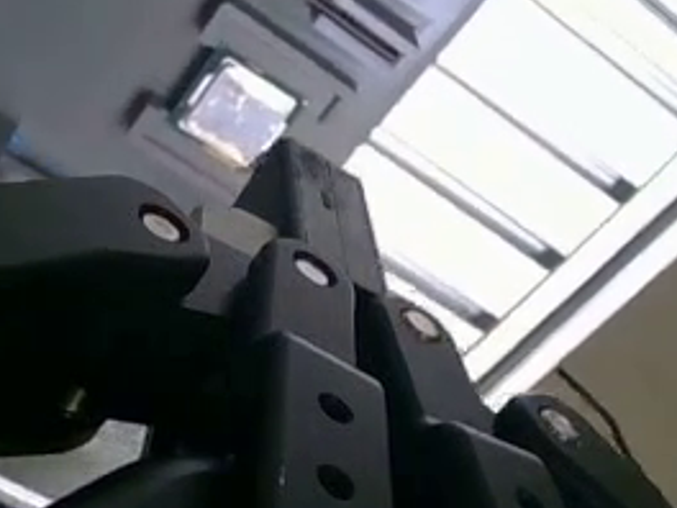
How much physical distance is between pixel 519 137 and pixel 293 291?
288 mm

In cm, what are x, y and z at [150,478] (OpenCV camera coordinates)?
(-1.6, 1.9, 8.4)

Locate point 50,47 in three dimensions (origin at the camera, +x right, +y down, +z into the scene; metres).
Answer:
(-0.101, -0.073, 0.348)

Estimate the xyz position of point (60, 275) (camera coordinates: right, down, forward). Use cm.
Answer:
(-2.7, 0.2, 9.6)

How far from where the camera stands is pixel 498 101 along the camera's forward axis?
37.9 centimetres

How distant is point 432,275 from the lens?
1.380ft

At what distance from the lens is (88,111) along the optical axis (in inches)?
14.27

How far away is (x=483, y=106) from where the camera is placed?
1.245 feet

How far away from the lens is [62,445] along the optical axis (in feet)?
0.337

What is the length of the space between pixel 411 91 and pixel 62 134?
12.9cm

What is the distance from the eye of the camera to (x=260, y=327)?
0.342ft

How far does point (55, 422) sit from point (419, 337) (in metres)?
0.044

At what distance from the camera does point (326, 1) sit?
0.336 meters

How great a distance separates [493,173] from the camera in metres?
0.395

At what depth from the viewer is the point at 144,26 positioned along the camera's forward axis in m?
0.346

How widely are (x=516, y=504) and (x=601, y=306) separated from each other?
349mm
